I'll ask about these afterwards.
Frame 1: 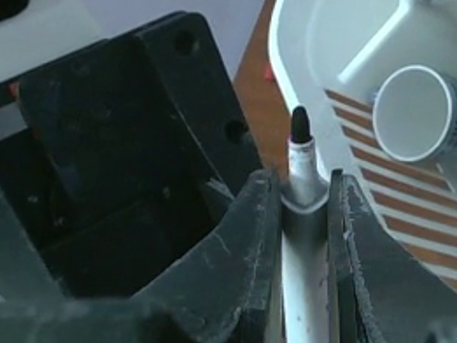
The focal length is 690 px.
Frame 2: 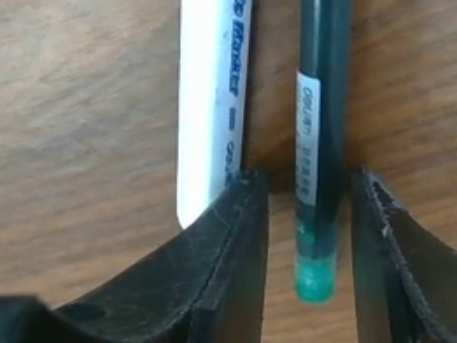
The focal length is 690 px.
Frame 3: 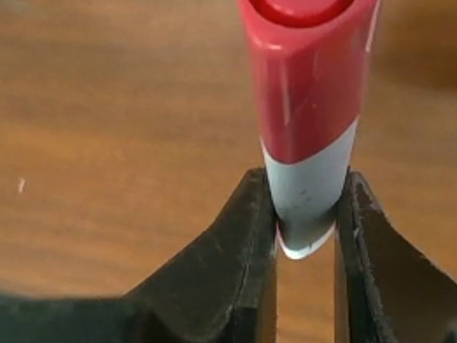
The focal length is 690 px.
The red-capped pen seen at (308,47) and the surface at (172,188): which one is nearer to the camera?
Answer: red-capped pen seen at (308,47)
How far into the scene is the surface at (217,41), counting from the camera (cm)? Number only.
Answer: 18.6
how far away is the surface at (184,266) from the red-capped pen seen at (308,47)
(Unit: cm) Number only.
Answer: 3.8
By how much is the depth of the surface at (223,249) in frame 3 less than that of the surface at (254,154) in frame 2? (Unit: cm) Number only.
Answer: 4.9
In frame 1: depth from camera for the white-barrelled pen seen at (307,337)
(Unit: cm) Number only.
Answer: 16.2
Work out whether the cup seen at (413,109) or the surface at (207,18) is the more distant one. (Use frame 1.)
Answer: surface at (207,18)
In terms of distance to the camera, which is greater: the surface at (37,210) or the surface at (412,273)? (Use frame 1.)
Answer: surface at (37,210)
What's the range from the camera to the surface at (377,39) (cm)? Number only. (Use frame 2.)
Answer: 13.2
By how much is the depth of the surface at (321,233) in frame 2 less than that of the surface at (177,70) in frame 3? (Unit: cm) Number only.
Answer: 5.0
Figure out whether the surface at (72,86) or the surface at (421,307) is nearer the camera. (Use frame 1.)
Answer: surface at (421,307)
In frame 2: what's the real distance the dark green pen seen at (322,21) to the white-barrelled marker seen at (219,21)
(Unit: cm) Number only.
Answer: 1.9
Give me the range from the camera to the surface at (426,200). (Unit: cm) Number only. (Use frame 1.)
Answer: 47.0
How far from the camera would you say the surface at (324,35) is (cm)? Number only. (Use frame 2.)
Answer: 12.4
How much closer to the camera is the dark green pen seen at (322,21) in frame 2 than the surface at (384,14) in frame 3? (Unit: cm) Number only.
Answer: 3.7
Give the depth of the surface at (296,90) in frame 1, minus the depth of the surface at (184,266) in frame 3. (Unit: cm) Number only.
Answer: 39.3
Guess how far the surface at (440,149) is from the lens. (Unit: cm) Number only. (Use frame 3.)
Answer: 17.8
